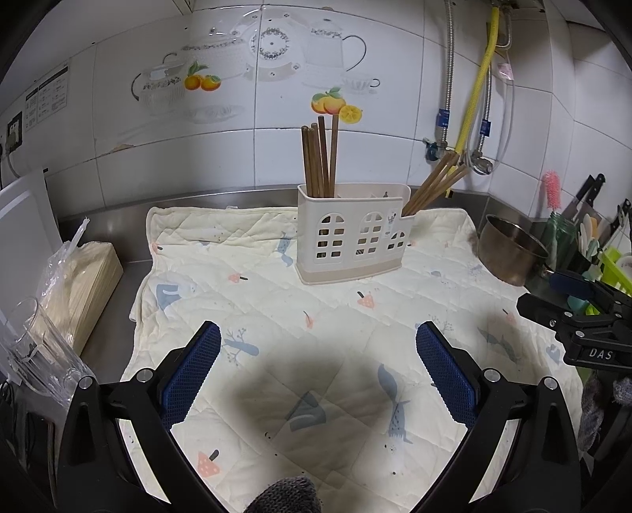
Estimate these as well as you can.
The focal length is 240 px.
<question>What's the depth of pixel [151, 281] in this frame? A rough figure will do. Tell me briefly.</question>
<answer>I'd say 32 centimetres.</answer>
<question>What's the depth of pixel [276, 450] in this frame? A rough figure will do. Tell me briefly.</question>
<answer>I'd say 17 centimetres.</answer>
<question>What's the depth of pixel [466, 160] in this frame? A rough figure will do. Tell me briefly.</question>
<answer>I'd say 50 centimetres.</answer>
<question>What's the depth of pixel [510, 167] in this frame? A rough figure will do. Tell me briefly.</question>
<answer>I'd say 49 centimetres.</answer>
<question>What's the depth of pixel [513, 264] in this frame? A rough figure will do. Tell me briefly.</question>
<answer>I'd say 38 centimetres.</answer>
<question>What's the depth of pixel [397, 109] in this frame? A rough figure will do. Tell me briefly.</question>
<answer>I'd say 41 centimetres.</answer>
